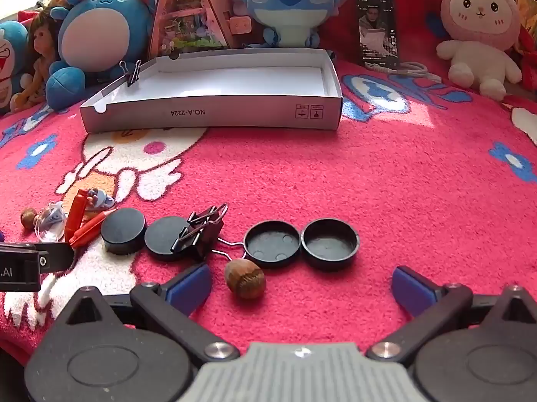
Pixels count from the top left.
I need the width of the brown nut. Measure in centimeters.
2.1 cm.
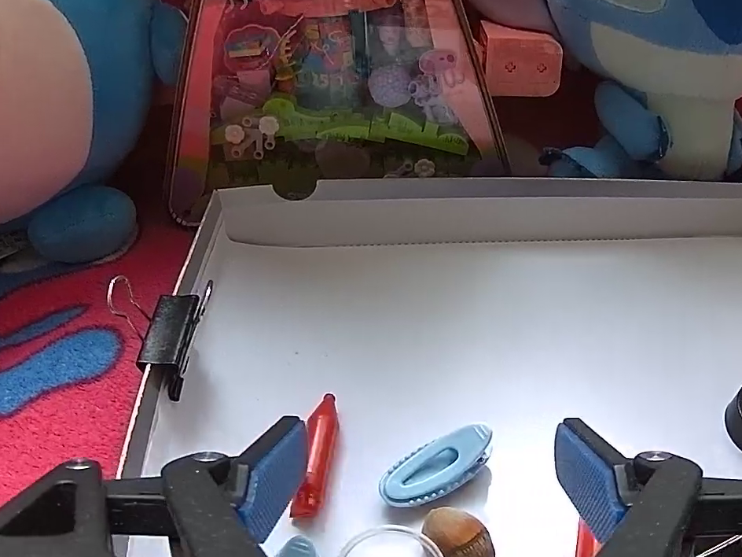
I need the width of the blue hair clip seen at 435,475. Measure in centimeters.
1.8 cm.
